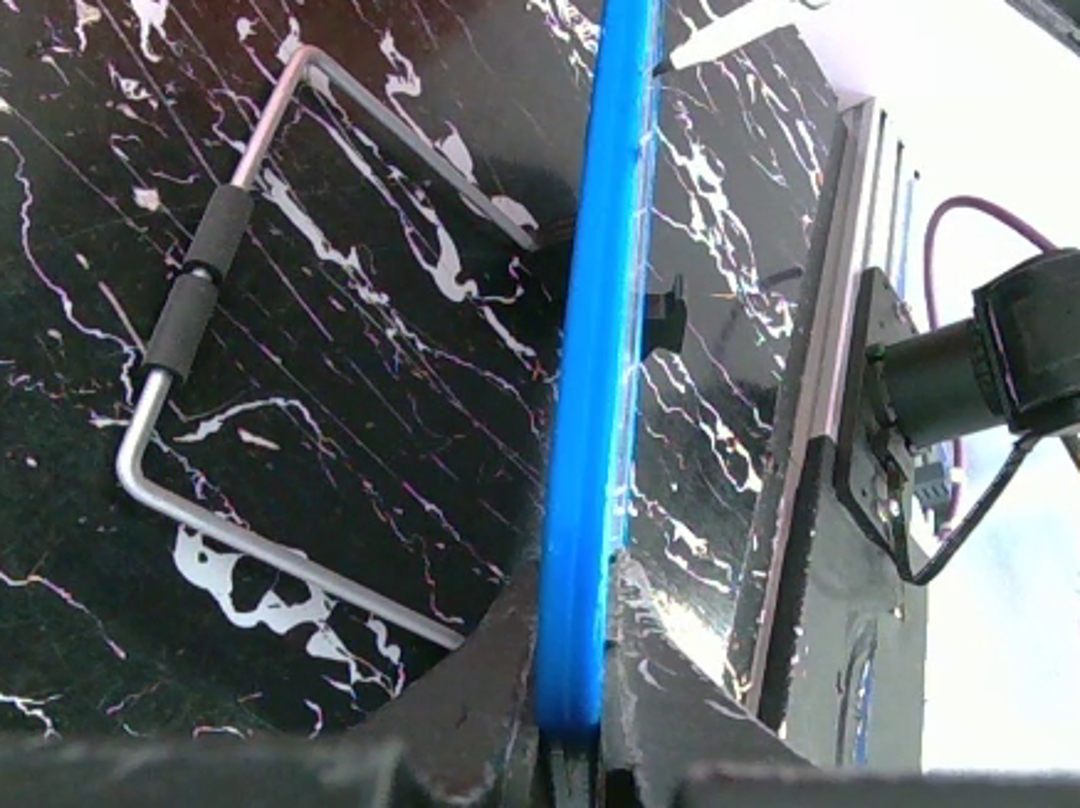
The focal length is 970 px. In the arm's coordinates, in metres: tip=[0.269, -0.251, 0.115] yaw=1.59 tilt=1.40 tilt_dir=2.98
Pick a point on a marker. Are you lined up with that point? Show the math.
Marker: at (784, 6)
Going straight down, the gripper lands at: (215, 688)
Offset right in the picture: about 0.057 m
Offset up in the picture: about 0.169 m
Picture right, in the arm's axes = (cos(yaw), sin(yaw)) = (cos(1.59), sin(1.59)) = (-0.019, 1.000)
Picture up, in the arm's axes = (-sin(yaw), cos(yaw)) = (-1.000, -0.019)
Move = offset right * picture right + offset up * picture up = 0.057 * (-0.019, 1.000) + 0.169 * (-1.000, -0.019) = (-0.170, 0.054) m
Target = tip + move = (0.269, -0.251) + (-0.170, 0.054) = (0.099, -0.197) m
Length of the move = sqrt((-0.170)^2 + 0.054^2) = 0.178 m
Lined up (within 0.02 m)? 0.178 >= 0.02, so no
